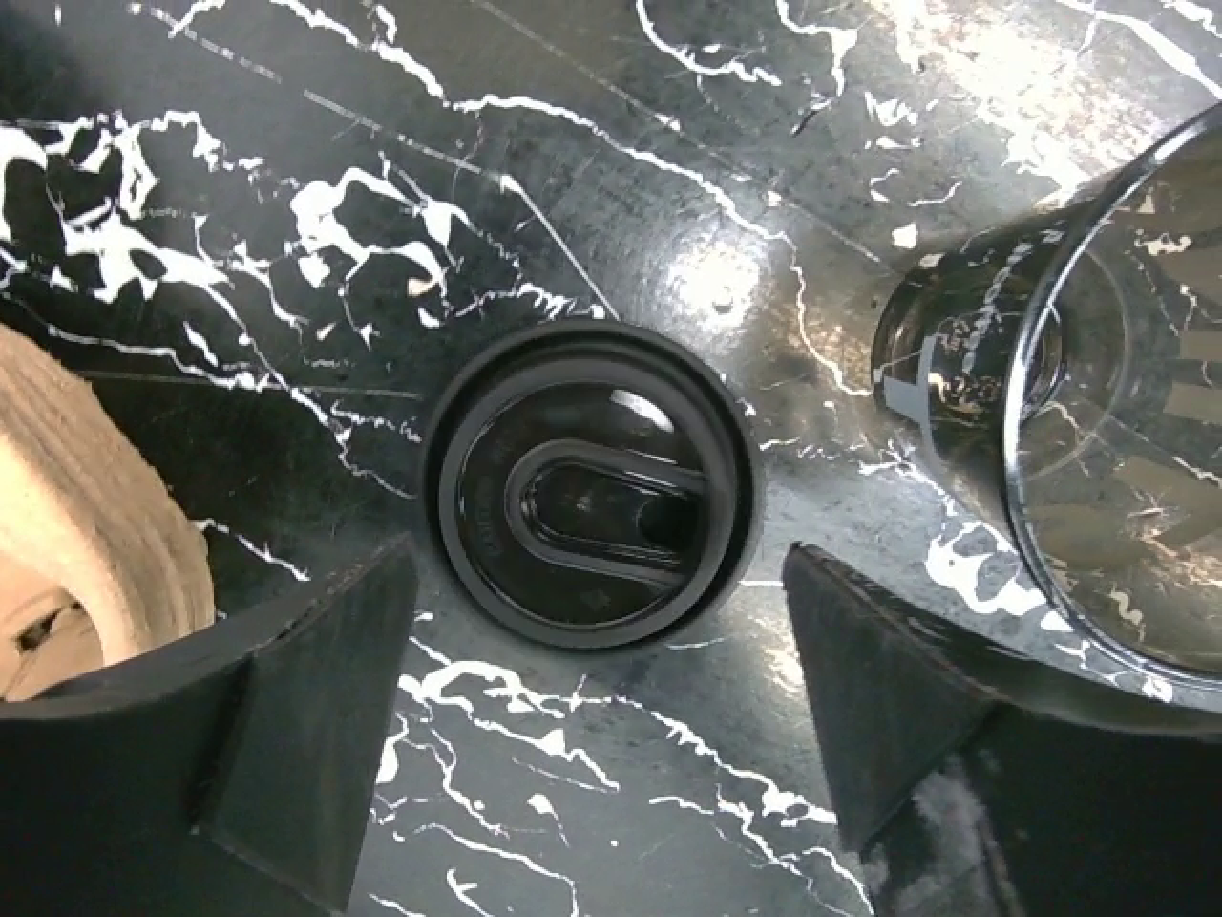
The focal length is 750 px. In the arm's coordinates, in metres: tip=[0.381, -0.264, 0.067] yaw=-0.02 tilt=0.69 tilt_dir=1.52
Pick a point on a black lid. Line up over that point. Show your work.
Black lid: pixel (589, 493)
Going straight down, the gripper lands at: (600, 503)
Offset right in the image ≈ -0.003 m
Offset up in the image ≈ 0.003 m
Image right, in the arm's axes = (cos(yaw), sin(yaw)) = (cos(-0.02), sin(-0.02)) = (1.000, -0.020)
Image up, in the arm's axes = (-sin(yaw), cos(yaw)) = (0.020, 1.000)
Move = offset right * image right + offset up * image up = -0.003 * (1.000, -0.020) + 0.003 * (0.020, 1.000) = (-0.003, 0.003) m
Goal = tip + move = (0.381, -0.264) + (-0.003, 0.003) = (0.378, -0.261) m
Length of the move = sqrt((-0.003)^2 + 0.003^2) = 0.004 m
Lined up already (within 0.02 m)? 0.004 < 0.02, so yes
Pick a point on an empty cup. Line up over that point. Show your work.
Empty cup: pixel (1127, 384)
Going straight down, the gripper lands at: (600, 503)
Offset right in the image ≈ 0.141 m
Offset up in the image ≈ 0.035 m
Image right, in the arm's axes = (cos(yaw), sin(yaw)) = (cos(-0.02), sin(-0.02)) = (1.000, -0.020)
Image up, in the arm's axes = (-sin(yaw), cos(yaw)) = (0.020, 1.000)
Move = offset right * image right + offset up * image up = 0.141 * (1.000, -0.020) + 0.035 * (0.020, 1.000) = (0.142, 0.032) m
Goal = tip + move = (0.381, -0.264) + (0.142, 0.032) = (0.523, -0.232) m
Length of the move = sqrt(0.142^2 + 0.032^2) = 0.146 m
Lined up already (within 0.02 m)? 0.146 >= 0.02, so no
